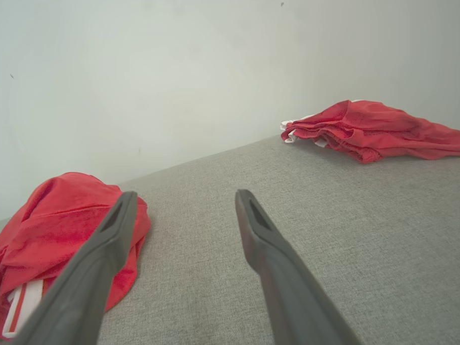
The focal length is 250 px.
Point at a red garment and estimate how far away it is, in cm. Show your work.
Location: (368, 130)
Opposite edges: (377, 160), (392, 108)
Size in the image = sqrt((392 - 377)^2 + (160 - 108)^2) = 54 px
True size ≈ 5.9 cm
Depth = focal length * true size / size in the image = 250 * 5.9 / 54 = 27.3 cm
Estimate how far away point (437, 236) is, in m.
0.185
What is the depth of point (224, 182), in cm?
33.2
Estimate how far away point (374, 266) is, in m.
0.180
